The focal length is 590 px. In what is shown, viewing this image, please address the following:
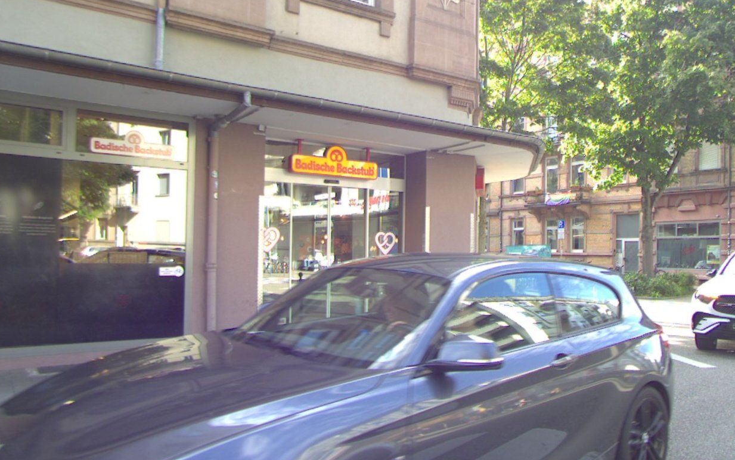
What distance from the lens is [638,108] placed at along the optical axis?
77.0 ft

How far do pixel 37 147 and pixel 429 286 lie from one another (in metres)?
5.20

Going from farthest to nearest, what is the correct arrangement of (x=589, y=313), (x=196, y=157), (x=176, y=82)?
(x=196, y=157) > (x=176, y=82) > (x=589, y=313)

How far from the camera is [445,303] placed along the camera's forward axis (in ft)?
13.5

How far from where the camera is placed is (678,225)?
3217cm

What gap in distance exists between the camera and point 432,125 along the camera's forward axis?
8.52m

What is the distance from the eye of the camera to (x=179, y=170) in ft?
25.2

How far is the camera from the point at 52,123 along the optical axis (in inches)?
271

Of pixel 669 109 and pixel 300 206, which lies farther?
pixel 669 109

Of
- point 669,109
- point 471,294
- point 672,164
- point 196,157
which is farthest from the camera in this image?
point 672,164

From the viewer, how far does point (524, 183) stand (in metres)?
37.5

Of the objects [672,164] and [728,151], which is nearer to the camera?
[728,151]

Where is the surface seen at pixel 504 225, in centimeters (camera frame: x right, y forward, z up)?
(910, 3886, 30)

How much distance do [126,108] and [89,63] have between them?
1.22 meters

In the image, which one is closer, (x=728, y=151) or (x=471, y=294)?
(x=471, y=294)

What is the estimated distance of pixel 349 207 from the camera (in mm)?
15578

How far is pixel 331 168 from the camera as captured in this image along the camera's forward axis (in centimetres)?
938

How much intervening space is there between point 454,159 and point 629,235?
976 inches

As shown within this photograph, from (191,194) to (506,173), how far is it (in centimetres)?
769

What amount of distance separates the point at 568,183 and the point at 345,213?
2144 centimetres

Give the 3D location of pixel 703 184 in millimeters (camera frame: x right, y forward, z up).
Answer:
(16049, 27933, 2077)

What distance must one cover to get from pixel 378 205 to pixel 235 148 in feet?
27.4

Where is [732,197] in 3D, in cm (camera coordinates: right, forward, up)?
(1675, 2680, 143)
